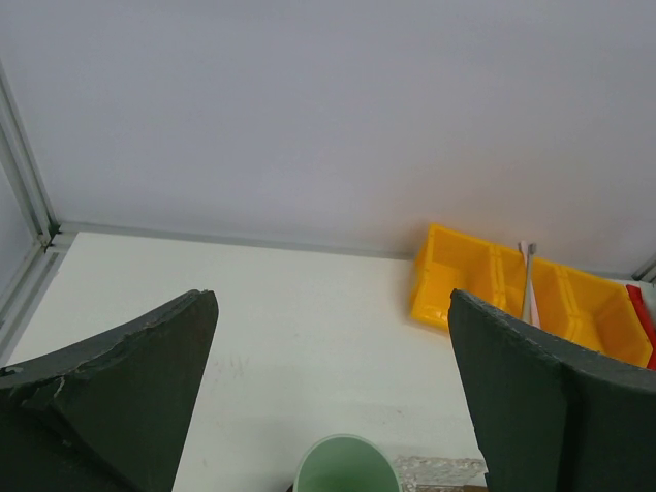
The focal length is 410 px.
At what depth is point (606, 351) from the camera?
67.4cm

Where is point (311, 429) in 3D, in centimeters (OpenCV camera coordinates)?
(-2.0, 22.4, 49.0)

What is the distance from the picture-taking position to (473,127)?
61.6cm

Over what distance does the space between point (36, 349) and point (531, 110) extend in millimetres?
752

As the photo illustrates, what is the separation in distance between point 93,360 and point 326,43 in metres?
0.52

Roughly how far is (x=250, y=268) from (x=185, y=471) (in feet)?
1.03

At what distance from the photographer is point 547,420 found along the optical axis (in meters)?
0.08

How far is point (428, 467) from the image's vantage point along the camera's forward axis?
0.40 metres

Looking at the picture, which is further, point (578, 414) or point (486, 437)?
point (486, 437)

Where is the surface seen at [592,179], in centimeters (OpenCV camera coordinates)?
(46.3, -11.7, 70.2)

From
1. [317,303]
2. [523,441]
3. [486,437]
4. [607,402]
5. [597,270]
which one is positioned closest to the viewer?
[607,402]

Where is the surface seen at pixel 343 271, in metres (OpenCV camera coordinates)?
(0.027, 0.044, 0.701)

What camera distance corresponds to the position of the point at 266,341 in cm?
56.9

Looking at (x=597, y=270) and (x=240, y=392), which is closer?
(x=240, y=392)

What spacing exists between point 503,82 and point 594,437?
606mm

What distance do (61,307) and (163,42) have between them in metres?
0.37

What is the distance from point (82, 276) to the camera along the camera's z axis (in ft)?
1.93

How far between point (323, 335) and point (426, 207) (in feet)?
0.96

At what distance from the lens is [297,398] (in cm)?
51.6

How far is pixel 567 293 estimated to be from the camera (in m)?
0.65

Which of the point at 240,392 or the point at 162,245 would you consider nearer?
the point at 240,392

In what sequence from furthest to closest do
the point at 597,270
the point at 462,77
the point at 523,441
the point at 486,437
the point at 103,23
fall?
the point at 597,270
the point at 462,77
the point at 103,23
the point at 486,437
the point at 523,441

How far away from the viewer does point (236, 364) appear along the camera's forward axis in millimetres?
533
